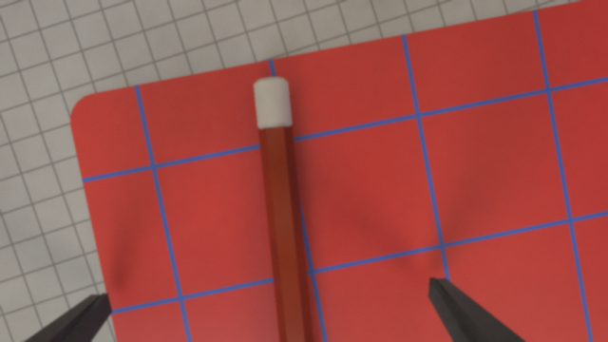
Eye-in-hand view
Please state the horizontal and vertical adjustment that aligns the gripper's axis with point (544, 32). Round it. -> Right 9 cm and up 7 cm.
In the wrist view, how should the gripper be shifted to sit in line with point (240, 142)? Round it. -> Left 1 cm and up 4 cm.
teleop check: sideways distance from claw to point (148, 126)? Round it. -> Left 4 cm.
If the end effector travels 1 cm straight along where it's pointed, does it stop short of point (544, 32)? -> Yes.
fingertips to the pencil under 6 cm? -> Yes.
